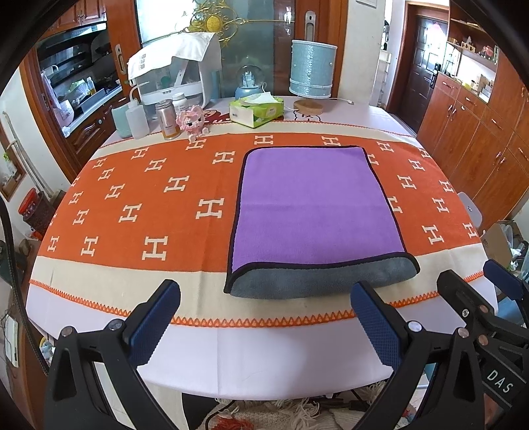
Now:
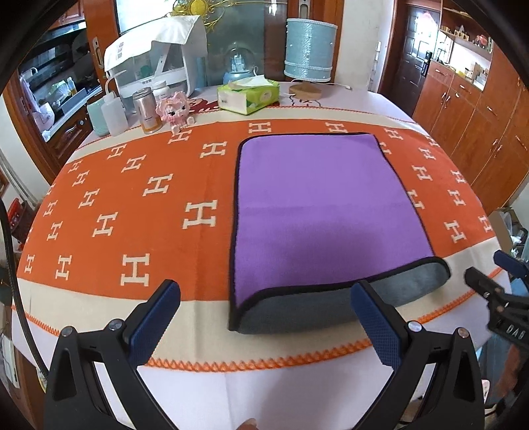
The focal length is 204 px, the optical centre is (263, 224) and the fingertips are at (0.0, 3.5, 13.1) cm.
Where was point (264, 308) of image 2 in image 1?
[252, 275]
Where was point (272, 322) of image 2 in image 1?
[257, 287]
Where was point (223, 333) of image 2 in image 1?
[220, 295]
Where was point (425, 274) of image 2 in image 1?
[393, 266]
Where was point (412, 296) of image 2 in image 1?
[378, 282]
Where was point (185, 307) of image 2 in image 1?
[193, 275]
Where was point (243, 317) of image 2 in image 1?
[234, 282]
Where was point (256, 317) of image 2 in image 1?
[245, 283]
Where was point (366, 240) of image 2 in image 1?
[345, 233]
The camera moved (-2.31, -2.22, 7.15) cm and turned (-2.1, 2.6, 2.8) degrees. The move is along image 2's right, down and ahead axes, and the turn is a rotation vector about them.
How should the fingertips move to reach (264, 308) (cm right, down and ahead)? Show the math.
Same point in image 1: (252, 275)
Lens distortion: too large to triangulate
Estimated depth: about 18.0 cm
Right of the camera: about 0.2 cm
Down from the camera: about 7.9 cm
Offset = (right, down, depth) - fingertips = (0.2, 7.9, 18.0) - (0.0, 3.5, 13.1) = (0.2, 4.4, 4.9) cm
Would the fingertips close on that exact spot? no
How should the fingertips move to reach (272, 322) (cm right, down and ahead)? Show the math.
Same point in image 1: (257, 287)
Lens distortion: too large to triangulate
Estimated depth: about 17.7 cm
Right of the camera: about 0.9 cm
Down from the camera: about 9.3 cm
Offset = (right, down, depth) - fingertips = (0.9, 9.3, 17.7) - (0.0, 3.5, 13.1) = (0.9, 5.8, 4.6) cm
Would the fingertips close on that exact spot? no
